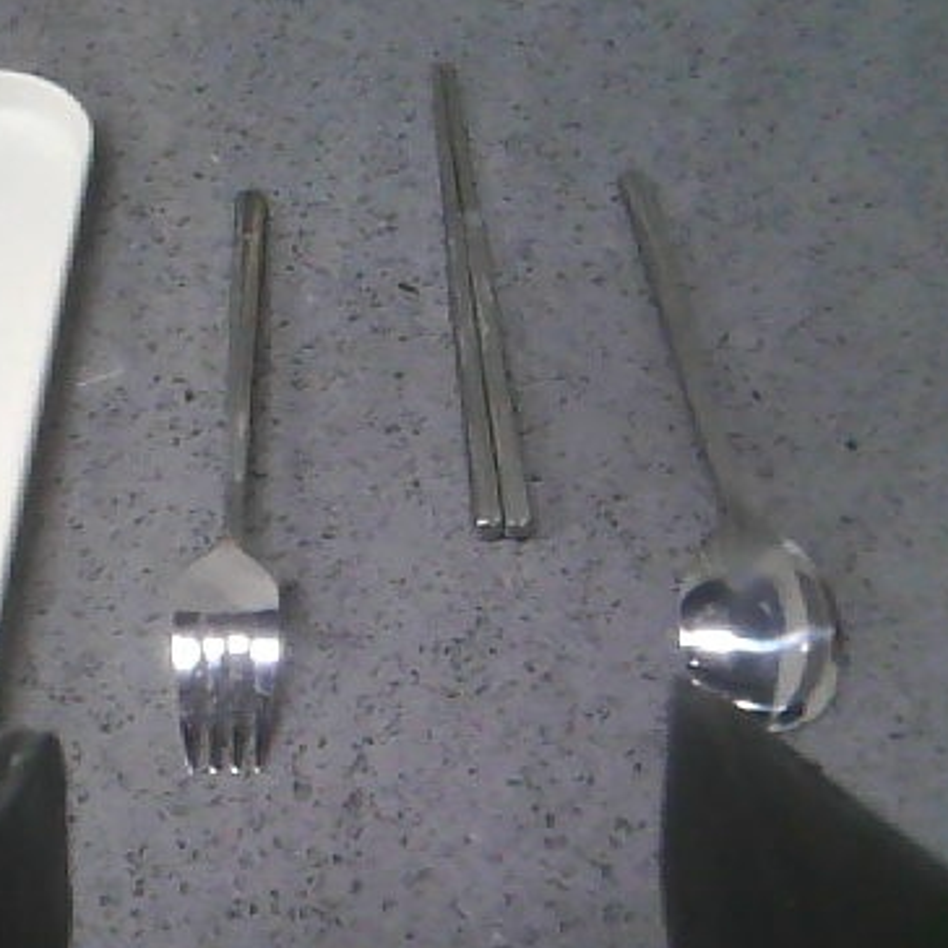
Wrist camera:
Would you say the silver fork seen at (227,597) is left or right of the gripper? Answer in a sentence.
Relative to the gripper, the silver fork seen at (227,597) is on the left.
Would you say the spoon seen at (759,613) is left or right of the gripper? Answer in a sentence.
Relative to the gripper, the spoon seen at (759,613) is on the right.
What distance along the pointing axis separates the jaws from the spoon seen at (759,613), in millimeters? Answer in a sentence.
Along the tool axis, the spoon seen at (759,613) sits beyond the tool tip by 170 mm.
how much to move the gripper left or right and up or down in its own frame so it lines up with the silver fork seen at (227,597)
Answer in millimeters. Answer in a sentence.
The in-plane displacement from the gripper axis to the silver fork seen at (227,597) amounts to 32 mm left and 63 mm down.
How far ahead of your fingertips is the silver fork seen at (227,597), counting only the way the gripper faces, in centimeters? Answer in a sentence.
The along-axis distance from the fingertips to the silver fork seen at (227,597) works out to 17.1 cm.
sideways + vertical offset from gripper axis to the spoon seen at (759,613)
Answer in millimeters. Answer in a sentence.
In the end effector's frame, pointing the fingers straight at the spoon seen at (759,613) calls for a shift of 91 mm right and 66 mm down.
